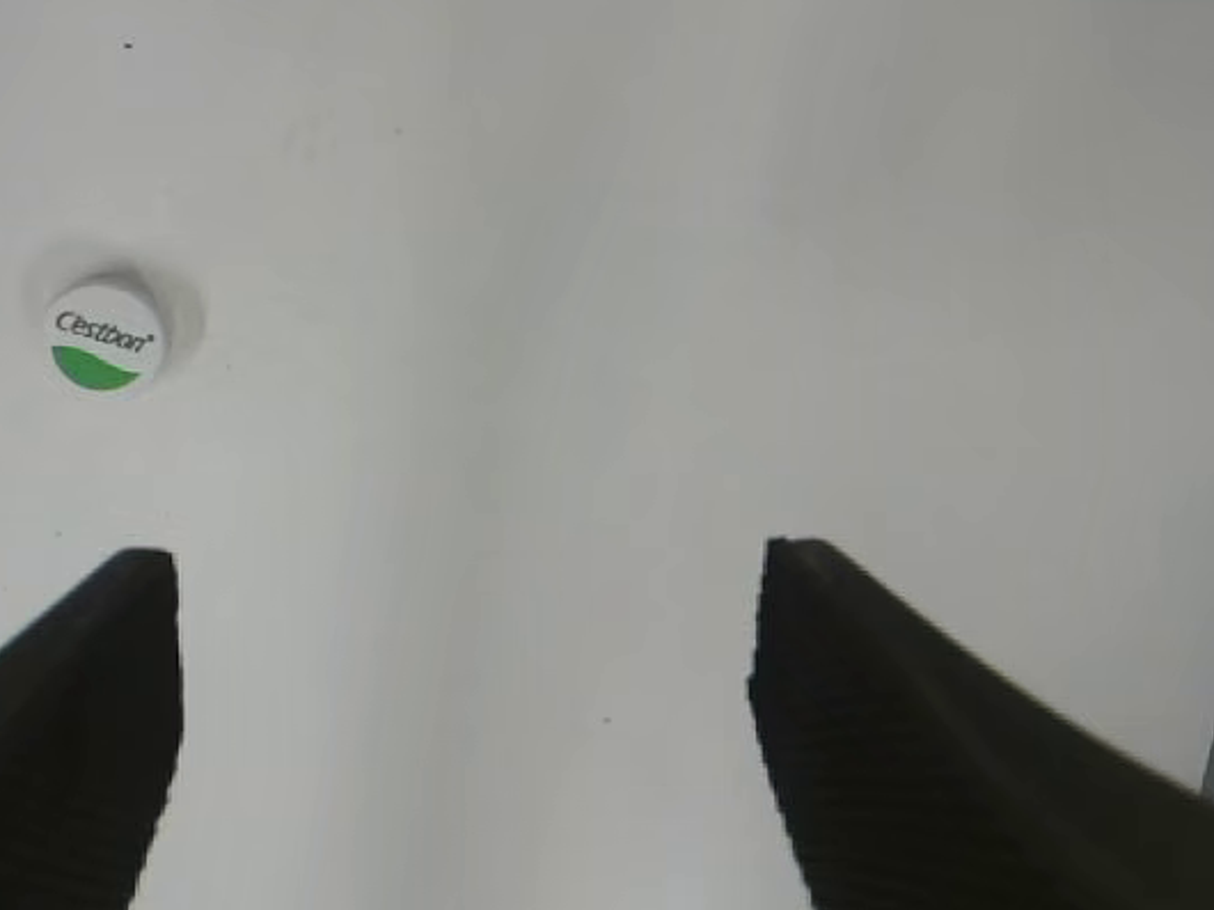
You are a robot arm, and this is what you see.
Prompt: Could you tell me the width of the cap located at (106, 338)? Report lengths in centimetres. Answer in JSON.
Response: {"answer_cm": 2.9}

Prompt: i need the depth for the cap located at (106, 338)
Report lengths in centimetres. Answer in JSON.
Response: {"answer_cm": 28.9}

